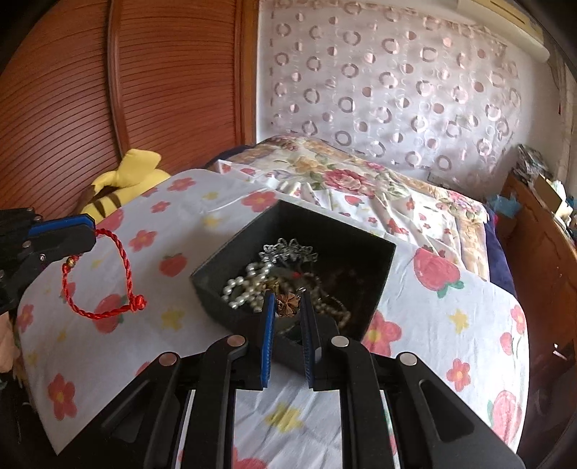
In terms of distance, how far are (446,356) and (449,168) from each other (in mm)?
1904

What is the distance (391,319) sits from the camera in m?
0.191

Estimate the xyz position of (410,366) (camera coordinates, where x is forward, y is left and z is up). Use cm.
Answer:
(6.0, -4.3, -4.3)

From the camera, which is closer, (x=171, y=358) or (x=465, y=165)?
(x=171, y=358)

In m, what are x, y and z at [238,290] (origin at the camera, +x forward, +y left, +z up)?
(0.197, 0.044, -0.043)

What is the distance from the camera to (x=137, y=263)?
0.748 ft

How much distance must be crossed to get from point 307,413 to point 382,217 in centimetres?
74.4

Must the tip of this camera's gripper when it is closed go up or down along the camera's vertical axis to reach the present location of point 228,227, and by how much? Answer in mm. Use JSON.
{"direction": "up", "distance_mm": 57}

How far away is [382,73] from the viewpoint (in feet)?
4.115

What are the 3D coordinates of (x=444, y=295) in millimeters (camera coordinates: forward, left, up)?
(208, -185, -61)

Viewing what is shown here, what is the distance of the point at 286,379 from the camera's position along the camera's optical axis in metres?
0.150

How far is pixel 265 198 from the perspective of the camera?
335 mm

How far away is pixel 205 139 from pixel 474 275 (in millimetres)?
1148

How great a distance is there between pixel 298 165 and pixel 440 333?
0.985 metres

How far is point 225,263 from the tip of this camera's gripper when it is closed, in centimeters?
7.9

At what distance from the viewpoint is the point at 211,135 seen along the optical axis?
992mm

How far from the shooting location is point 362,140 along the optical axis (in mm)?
1708

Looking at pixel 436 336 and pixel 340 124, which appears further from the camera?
pixel 340 124

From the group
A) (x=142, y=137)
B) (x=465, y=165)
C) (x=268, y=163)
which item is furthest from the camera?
(x=465, y=165)

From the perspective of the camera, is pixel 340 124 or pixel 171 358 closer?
pixel 171 358

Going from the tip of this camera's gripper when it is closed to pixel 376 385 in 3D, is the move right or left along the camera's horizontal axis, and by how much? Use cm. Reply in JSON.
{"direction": "right", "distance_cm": 2.6}

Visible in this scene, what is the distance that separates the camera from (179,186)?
0.364m

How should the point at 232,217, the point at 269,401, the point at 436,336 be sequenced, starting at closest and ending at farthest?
the point at 269,401, the point at 436,336, the point at 232,217

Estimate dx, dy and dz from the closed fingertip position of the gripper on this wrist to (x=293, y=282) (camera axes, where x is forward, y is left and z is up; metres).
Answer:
(0.072, -0.005, 0.001)

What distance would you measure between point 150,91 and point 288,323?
3.027 feet

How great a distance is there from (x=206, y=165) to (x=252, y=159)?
0.789 feet

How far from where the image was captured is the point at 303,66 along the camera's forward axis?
1.483 meters
